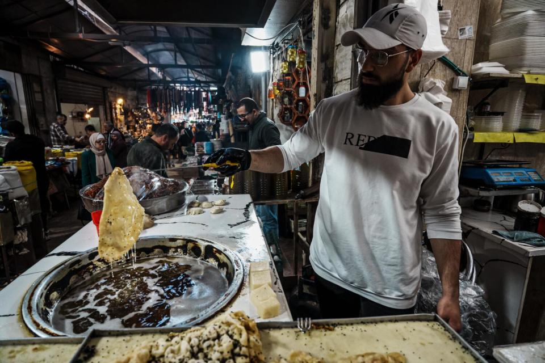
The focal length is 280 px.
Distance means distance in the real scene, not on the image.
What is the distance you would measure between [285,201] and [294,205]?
12 centimetres

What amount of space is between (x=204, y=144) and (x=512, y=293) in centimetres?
719

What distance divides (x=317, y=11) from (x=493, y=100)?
87.6 inches

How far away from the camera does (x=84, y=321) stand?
1373 millimetres

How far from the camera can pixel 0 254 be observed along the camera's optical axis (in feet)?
11.7

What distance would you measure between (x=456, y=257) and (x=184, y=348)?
148cm

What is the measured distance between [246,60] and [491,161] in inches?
295

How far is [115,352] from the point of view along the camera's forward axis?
791 millimetres

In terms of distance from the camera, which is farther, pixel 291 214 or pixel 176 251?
pixel 291 214

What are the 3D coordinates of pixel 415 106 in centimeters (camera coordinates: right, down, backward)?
(80, -42, -159)

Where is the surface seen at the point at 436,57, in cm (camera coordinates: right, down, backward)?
(116, -88, -200)

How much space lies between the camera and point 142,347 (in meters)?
0.77

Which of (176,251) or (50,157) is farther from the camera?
(50,157)

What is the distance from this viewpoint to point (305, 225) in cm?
502

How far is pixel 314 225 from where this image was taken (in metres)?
2.01

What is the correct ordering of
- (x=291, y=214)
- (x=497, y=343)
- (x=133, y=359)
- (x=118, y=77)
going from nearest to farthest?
(x=133, y=359) < (x=497, y=343) < (x=291, y=214) < (x=118, y=77)

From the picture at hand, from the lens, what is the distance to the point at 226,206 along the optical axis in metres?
2.70

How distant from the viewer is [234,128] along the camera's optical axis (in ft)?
21.1

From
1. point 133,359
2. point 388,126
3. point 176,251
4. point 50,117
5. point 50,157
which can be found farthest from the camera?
point 50,117

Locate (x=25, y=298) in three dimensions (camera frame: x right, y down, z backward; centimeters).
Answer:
(-112, 53, -128)

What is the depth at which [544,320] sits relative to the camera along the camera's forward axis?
8.21ft

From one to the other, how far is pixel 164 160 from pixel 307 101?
2.62 metres

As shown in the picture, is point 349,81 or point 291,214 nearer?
point 349,81
